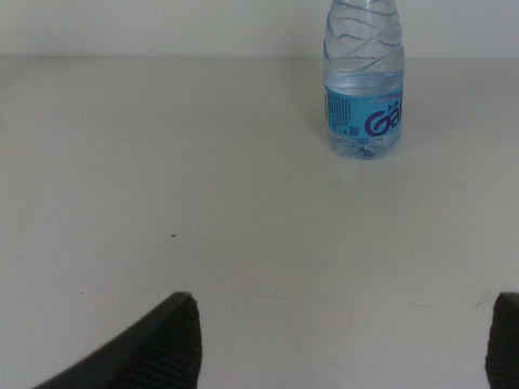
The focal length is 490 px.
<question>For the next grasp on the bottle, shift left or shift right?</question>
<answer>right</answer>
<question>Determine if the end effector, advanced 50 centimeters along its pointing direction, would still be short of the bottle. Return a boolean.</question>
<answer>false</answer>
